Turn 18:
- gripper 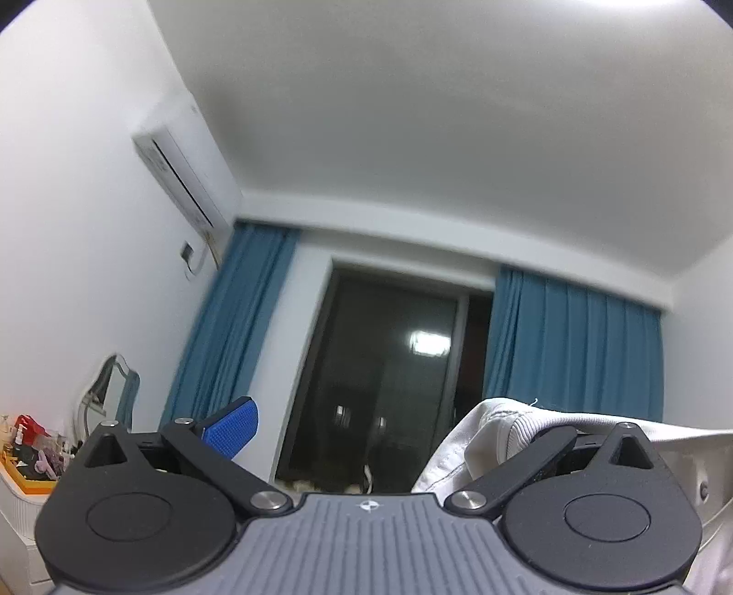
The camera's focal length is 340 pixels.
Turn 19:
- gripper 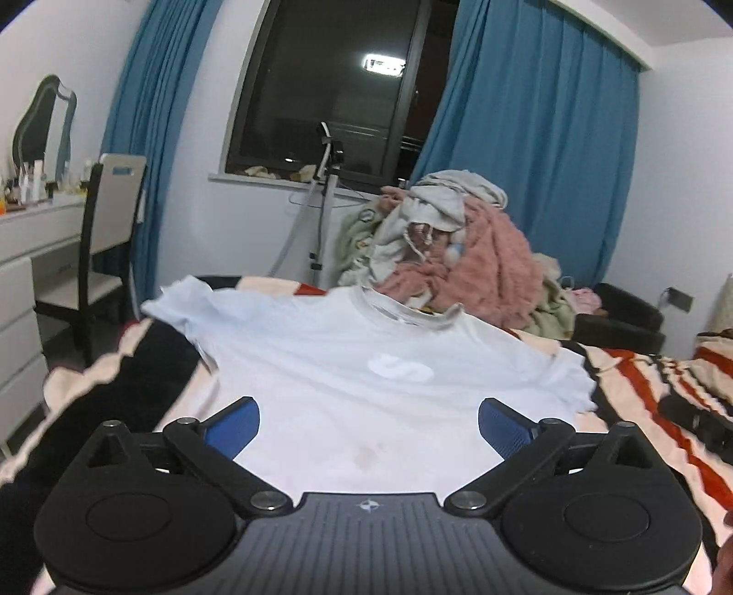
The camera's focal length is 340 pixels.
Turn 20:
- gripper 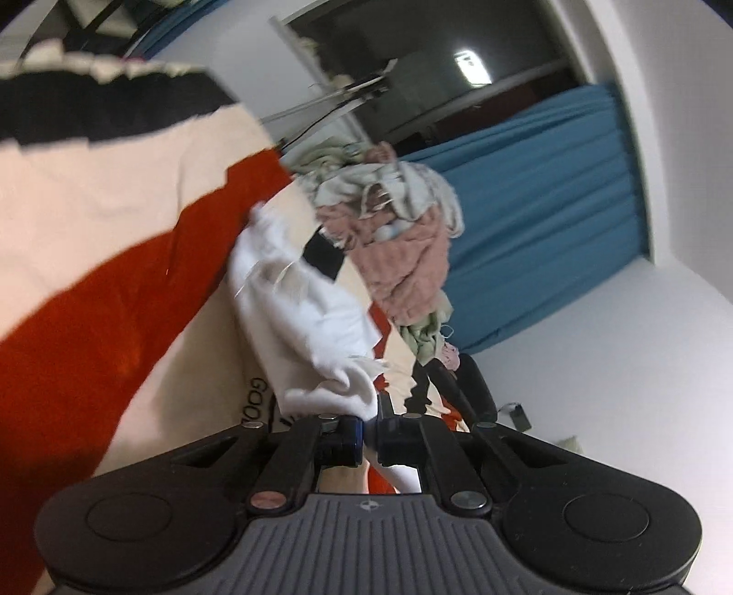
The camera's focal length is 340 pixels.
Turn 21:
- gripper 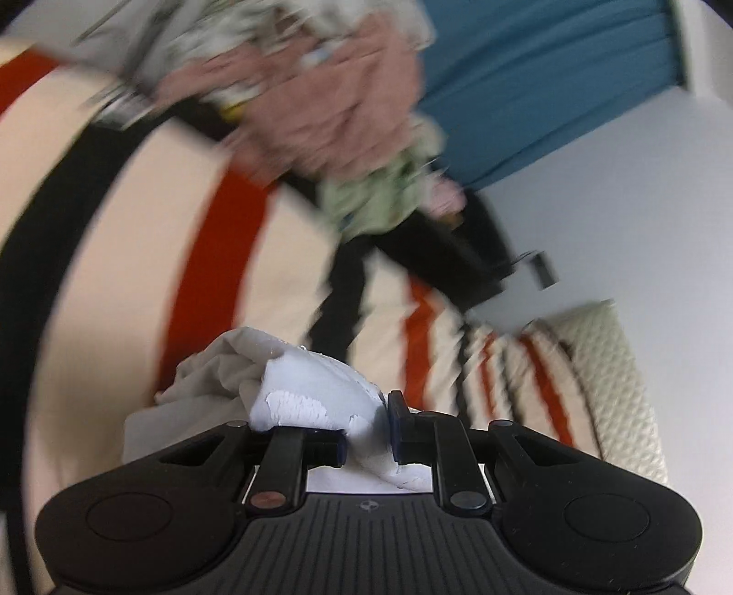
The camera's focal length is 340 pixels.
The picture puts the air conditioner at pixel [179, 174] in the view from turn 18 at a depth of one hundred forty-one centimetres.
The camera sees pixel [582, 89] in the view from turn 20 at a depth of one hundred forty-one centimetres.
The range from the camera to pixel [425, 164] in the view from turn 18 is one hundred sixty-five centimetres.
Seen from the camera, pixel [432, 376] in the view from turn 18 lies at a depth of two hundred eleven centimetres.
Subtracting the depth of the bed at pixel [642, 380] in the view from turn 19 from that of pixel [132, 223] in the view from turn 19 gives forty-eight centimetres.
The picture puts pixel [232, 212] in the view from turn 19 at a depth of one hundred sixty-seven centimetres.
